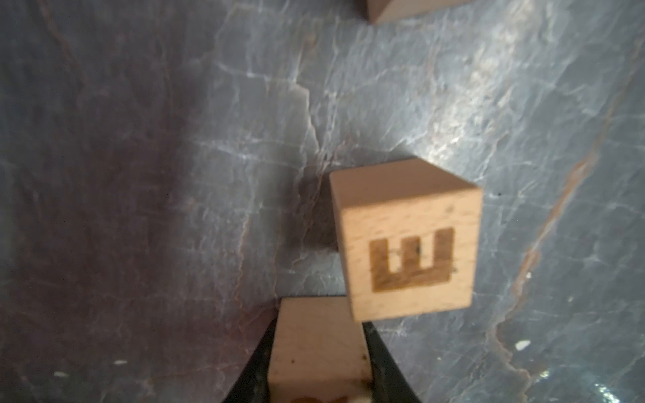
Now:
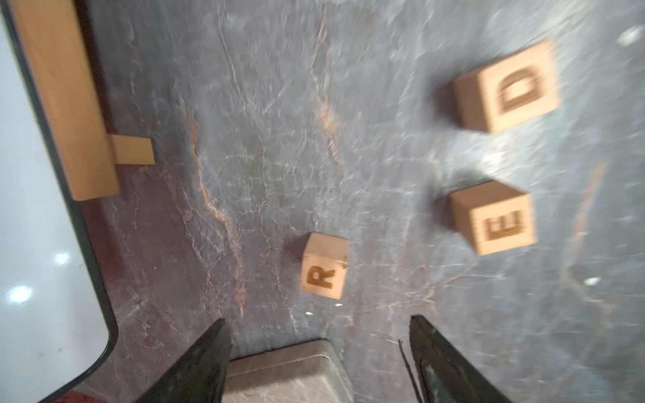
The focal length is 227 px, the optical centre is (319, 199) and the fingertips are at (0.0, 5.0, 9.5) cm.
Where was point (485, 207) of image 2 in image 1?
[378, 209]
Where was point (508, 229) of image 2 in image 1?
[420, 270]
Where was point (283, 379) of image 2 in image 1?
out of view
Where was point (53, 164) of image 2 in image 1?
out of view
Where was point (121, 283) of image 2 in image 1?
out of view
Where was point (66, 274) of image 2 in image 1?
out of view
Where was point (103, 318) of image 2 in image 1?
out of view
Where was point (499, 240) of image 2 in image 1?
[399, 294]
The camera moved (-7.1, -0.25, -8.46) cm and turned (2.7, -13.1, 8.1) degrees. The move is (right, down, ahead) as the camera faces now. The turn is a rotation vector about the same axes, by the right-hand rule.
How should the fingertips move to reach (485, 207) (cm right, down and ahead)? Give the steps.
Match in image 1: (378, 209)
Lens distortion: small
Without the rotation = (378, 209) rotated by (-2.7, 13.1, -8.1) degrees = (440, 208)
Disparity in x = 440 - 485 = -45 px
Pixels from centre = 440 - 319 = 121 px
Depth = (focal length * move right - pixels from centre * move ahead) / disparity = (227 * (-7.1) - 121 * (-8.46)) / (-45) = (-1611.7 - (-1023.66)) / (-45) = -588.04 / (-45) = 13.1 cm
Right of the camera = (x - centre x) * depth / focal length = (485 - 319) * 13.1 / 227 = 9.6 cm
Down from the camera = (y - centre y) * depth / focal length = (207 - 199) * 13.1 / 227 = 0.5 cm
From the fingertips = (right, down, depth) - fingertips = (9.6, 0.5, 13.1) - (0.0, 5.0, 9.5) = (9.6, -4.5, 3.6) cm
Between the fingers? no
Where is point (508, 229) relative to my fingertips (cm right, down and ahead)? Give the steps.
Match in image 1: (420, 270)
Lens distortion: small
Without the rotation = (420, 270) rotated by (-2.7, 13.1, -8.1) degrees = (505, 272)
Disparity in y = 272 - 229 = 43 px
Pixels from centre = 272 - 199 = 73 px
Depth = (focal length * move down - pixels from centre * move ahead) / disparity = (227 * (-0.25) - 73 * (-8.46)) / 43 = (-56.75 - (-617.58)) / 43 = 560.83 / 43 = 13.0 cm
Right of the camera = (x - centre x) * depth / focal length = (508 - 319) * 13.0 / 227 = 10.8 cm
Down from the camera = (y - centre y) * depth / focal length = (229 - 199) * 13.0 / 227 = 1.7 cm
From the fingertips = (right, down, depth) - fingertips = (10.8, 1.7, 13.0) - (0.0, 5.0, 9.5) = (10.8, -3.3, 3.5) cm
Between the fingers? no
